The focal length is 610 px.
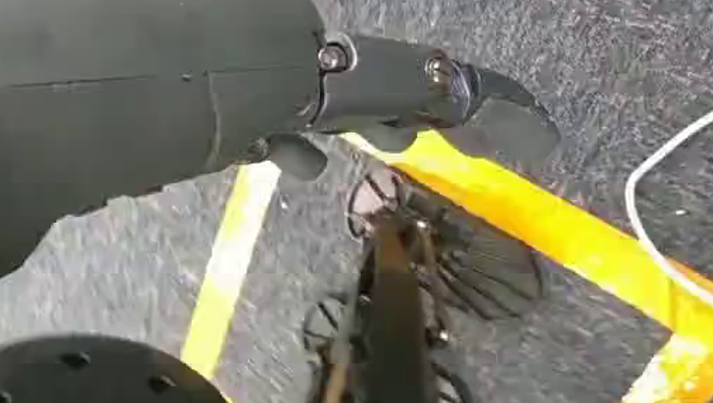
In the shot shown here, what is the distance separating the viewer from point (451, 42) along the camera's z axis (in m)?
0.52

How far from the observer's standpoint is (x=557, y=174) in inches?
19.65

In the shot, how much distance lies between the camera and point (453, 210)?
538mm

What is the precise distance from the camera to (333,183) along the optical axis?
0.64 metres

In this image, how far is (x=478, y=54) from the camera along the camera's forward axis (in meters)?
0.52

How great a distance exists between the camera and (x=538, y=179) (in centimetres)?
50.6
